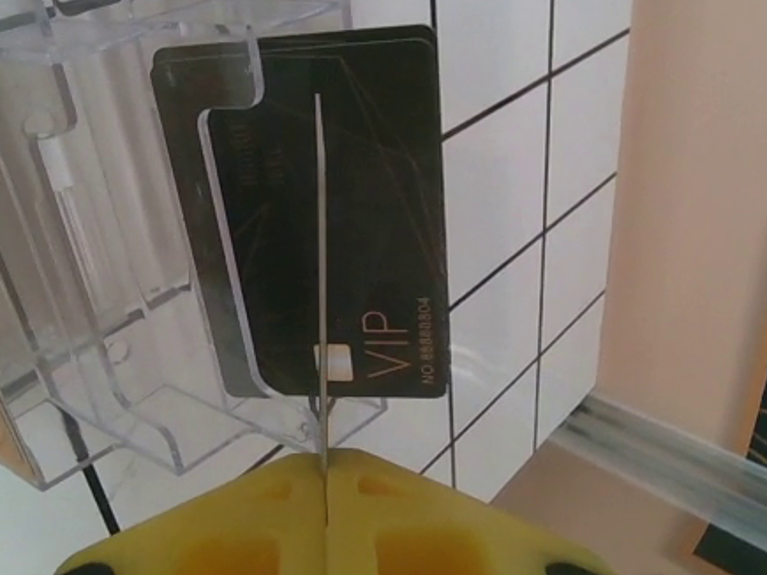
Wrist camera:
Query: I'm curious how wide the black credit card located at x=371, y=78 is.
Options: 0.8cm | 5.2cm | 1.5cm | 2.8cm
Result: 5.2cm
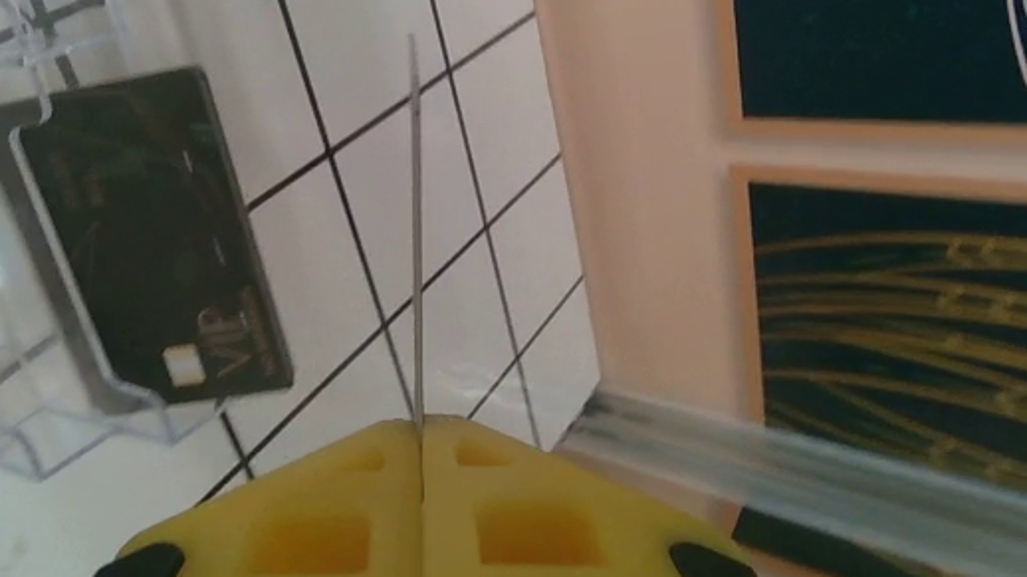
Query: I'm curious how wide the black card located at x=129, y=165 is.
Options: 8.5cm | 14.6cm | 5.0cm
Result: 5.0cm
